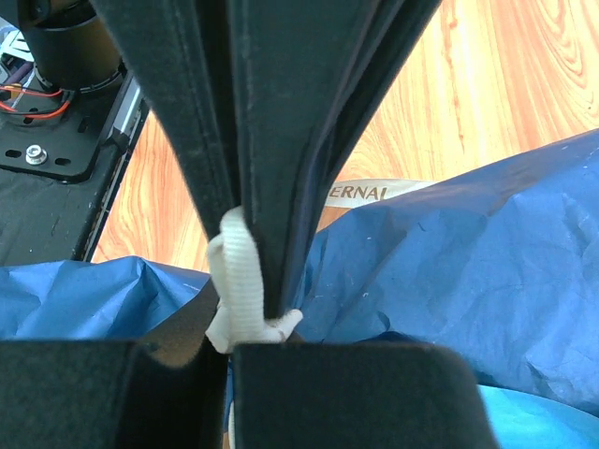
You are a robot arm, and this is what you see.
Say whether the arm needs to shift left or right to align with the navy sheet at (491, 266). right
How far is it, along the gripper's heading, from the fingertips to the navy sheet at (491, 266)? about 0.4 in
